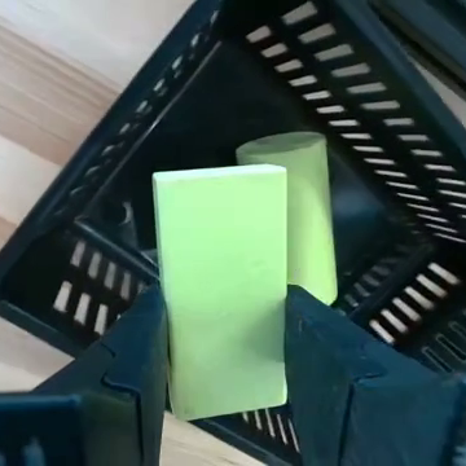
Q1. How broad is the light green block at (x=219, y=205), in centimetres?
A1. 2.8 centimetres

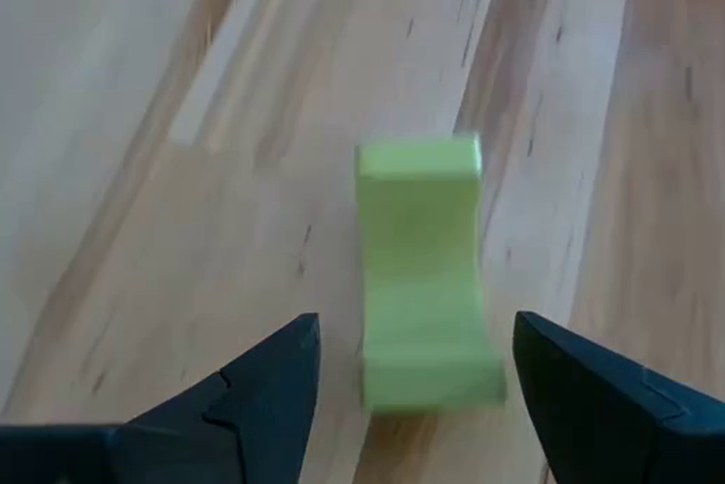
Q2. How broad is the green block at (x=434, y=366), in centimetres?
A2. 2.9 centimetres

